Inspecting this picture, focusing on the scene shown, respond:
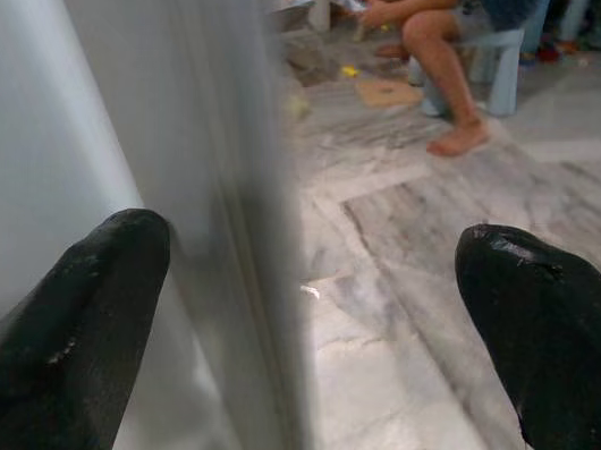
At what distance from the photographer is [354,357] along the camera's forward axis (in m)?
0.93

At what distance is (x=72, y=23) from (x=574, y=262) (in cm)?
9.7

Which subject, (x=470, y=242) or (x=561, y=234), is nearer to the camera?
(x=470, y=242)

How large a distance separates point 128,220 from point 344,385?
2.826 ft

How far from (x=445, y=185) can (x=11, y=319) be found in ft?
4.34

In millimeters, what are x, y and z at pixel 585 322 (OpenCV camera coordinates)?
(40, 14, 66)

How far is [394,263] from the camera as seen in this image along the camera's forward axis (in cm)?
109.5

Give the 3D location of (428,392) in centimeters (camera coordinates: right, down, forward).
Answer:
(23.7, 31.3, 87.6)

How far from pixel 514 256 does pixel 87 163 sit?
0.09m

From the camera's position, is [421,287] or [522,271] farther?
[421,287]

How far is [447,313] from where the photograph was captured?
0.99m

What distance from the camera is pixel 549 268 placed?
75 millimetres

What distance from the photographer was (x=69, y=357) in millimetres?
60

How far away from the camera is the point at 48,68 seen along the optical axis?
0.09 m

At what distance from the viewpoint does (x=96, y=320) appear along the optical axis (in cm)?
6.6

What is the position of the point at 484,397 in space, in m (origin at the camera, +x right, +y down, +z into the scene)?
(0.340, 0.318, 0.871)

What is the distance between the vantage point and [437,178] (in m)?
1.33

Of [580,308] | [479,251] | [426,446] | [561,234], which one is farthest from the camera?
[561,234]

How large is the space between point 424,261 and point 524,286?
1055 mm

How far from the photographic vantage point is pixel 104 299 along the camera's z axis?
2.70 inches

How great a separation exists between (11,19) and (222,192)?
2.10 inches

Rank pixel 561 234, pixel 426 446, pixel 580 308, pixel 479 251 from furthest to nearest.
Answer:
pixel 561 234
pixel 426 446
pixel 479 251
pixel 580 308

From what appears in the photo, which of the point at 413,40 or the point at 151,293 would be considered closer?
the point at 151,293
